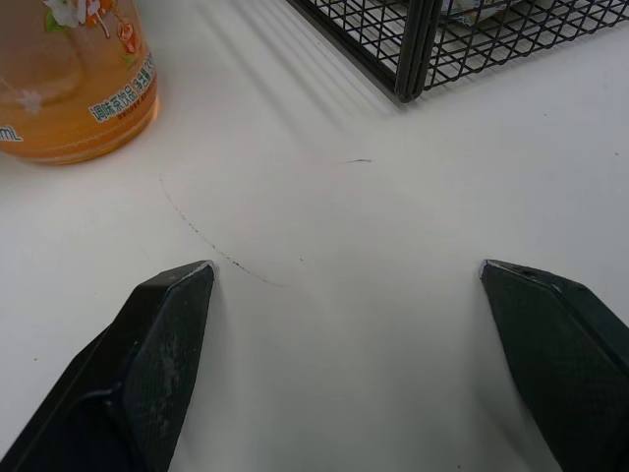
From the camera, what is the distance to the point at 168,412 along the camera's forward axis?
6.9cm

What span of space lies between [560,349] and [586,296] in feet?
0.04

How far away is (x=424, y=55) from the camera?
0.398 feet

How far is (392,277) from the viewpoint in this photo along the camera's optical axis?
10.6 centimetres

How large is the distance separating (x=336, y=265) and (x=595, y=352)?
0.203 ft

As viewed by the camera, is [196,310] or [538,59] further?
[538,59]

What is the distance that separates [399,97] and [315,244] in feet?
0.21

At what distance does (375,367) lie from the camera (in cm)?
9.4

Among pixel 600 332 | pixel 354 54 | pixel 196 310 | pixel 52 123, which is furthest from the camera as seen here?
pixel 354 54

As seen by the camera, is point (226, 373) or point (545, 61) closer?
point (226, 373)

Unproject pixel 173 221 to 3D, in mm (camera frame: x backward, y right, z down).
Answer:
(-117, -43, -5)

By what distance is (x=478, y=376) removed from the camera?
0.09 meters

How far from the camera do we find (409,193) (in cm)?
12.1

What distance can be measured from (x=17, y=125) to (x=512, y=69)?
175mm

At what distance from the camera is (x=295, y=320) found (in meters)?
0.10

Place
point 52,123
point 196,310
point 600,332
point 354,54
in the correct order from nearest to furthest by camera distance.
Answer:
point 600,332
point 196,310
point 52,123
point 354,54

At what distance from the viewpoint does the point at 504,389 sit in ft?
0.29

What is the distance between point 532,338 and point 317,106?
0.348 feet

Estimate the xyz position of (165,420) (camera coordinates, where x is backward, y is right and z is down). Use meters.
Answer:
(-0.068, -0.026, 0.032)

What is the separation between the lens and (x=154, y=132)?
138mm

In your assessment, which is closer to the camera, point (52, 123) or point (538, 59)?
point (52, 123)

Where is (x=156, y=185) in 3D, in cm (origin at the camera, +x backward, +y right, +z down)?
(-12.5, -5.1, -1.7)

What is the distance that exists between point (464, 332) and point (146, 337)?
0.07m
